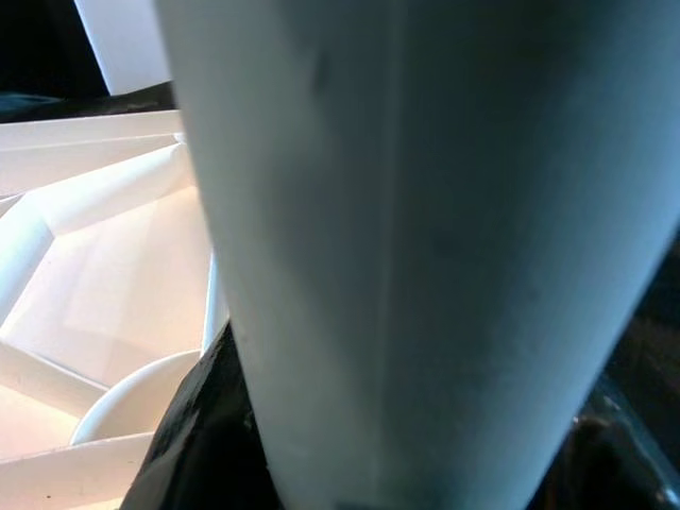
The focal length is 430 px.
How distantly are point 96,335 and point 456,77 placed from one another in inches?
7.73

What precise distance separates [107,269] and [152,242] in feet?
0.087

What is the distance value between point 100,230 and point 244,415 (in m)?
0.235

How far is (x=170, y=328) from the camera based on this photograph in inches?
7.13

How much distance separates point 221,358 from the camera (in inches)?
2.67

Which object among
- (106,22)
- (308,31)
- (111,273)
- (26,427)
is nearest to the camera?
(308,31)

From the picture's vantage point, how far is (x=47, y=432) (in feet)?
0.473

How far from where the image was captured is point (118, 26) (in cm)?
48.5

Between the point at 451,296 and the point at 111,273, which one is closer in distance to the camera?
the point at 451,296

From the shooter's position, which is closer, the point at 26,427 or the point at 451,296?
the point at 451,296

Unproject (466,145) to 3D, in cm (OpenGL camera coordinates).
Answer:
(1.2, 1.0, -4.1)

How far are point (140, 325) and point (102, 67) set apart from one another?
1.459ft

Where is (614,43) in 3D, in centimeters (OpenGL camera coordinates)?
(2.5, 1.9, -3.9)

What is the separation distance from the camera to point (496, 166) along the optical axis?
1.63 inches

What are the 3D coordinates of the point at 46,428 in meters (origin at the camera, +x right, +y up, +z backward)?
(-0.101, -0.061, -0.146)

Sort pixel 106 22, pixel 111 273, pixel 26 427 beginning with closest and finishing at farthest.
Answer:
pixel 26 427
pixel 111 273
pixel 106 22

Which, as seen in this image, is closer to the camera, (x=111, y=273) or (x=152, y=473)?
(x=152, y=473)

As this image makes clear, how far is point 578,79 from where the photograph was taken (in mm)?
39

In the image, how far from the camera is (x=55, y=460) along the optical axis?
12.8 cm

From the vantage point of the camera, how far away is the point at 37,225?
0.248m

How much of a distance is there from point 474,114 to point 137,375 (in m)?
0.149

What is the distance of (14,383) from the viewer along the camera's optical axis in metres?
0.168
